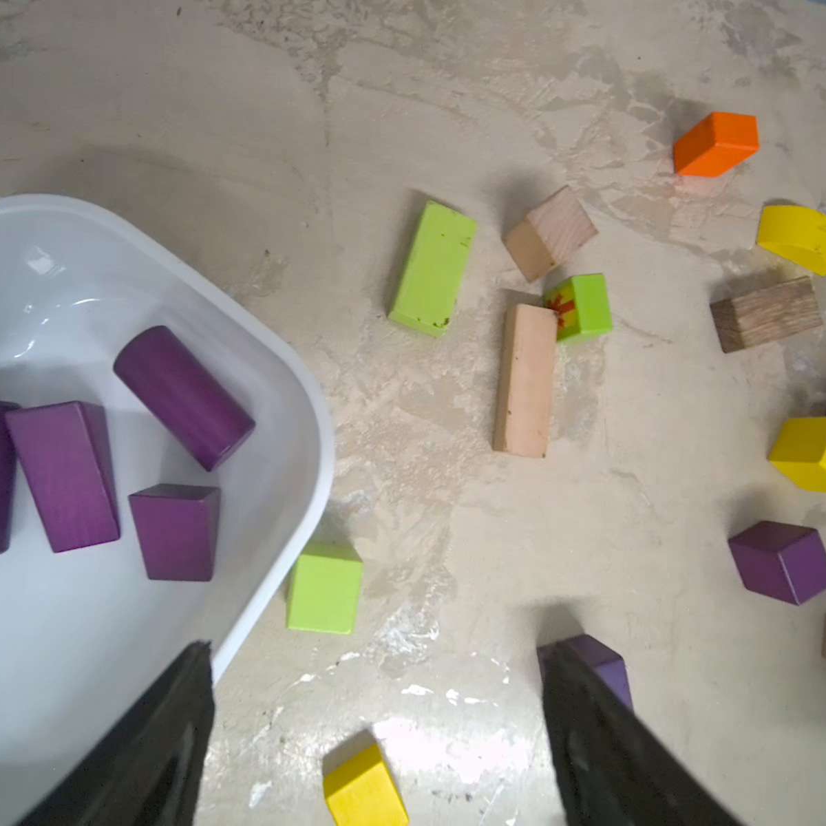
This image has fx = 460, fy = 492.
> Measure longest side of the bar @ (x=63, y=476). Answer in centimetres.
6.1 cm
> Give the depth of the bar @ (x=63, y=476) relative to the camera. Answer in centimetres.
19.6 cm
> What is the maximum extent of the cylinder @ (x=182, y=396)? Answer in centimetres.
6.1 cm
